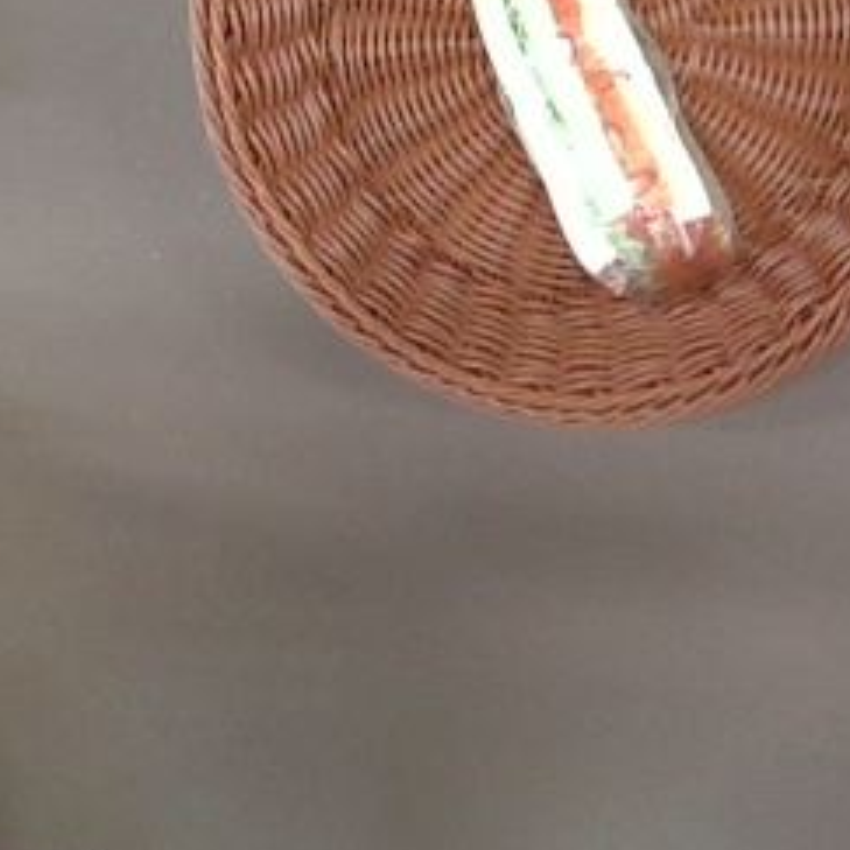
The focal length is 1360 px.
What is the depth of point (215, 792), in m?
0.67
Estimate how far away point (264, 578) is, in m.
0.63
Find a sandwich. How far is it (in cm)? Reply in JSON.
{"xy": [603, 99], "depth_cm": 45.9}
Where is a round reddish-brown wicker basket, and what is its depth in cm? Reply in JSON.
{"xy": [337, 117], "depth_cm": 54.5}
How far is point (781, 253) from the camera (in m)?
0.55
